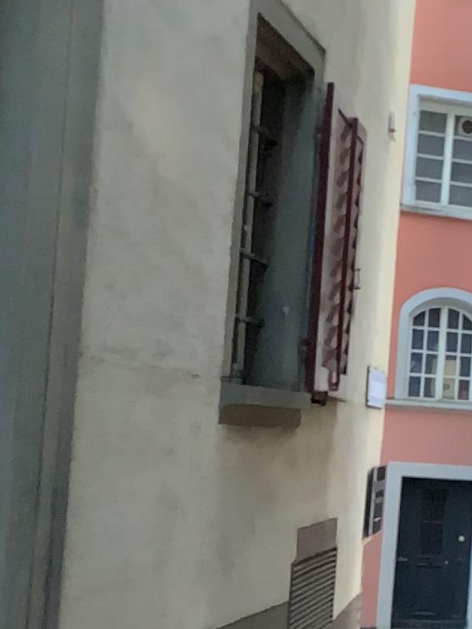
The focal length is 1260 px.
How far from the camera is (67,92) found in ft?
10.1

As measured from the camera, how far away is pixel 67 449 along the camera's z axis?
310 cm

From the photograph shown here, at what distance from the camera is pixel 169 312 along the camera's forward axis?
12.0 feet

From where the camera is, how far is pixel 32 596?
298 cm

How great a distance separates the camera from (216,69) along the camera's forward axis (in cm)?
399

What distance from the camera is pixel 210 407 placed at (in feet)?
13.3

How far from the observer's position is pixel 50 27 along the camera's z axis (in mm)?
3061

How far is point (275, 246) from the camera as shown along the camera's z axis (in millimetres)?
4838
